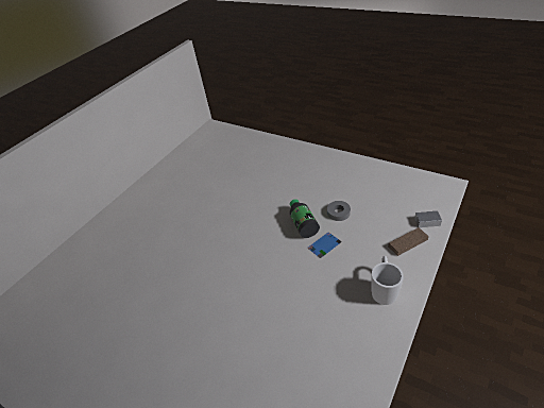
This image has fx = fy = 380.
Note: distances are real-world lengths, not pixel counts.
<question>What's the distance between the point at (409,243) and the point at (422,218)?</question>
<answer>roughly 100 mm</answer>
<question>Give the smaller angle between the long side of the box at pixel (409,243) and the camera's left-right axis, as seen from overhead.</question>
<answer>roughly 27°</answer>
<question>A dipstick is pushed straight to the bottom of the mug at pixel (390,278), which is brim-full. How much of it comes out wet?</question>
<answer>roughly 80 mm</answer>
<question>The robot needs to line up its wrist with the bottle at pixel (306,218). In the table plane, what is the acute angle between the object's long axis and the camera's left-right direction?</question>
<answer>roughly 71°</answer>
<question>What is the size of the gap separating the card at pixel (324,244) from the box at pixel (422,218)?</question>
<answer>roughly 225 mm</answer>
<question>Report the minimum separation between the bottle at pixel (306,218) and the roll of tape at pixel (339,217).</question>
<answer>roughly 53 mm</answer>
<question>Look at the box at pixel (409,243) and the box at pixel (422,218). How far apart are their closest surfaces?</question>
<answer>roughly 13 mm</answer>
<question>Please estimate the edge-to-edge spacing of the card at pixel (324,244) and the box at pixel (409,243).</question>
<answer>roughly 128 mm</answer>
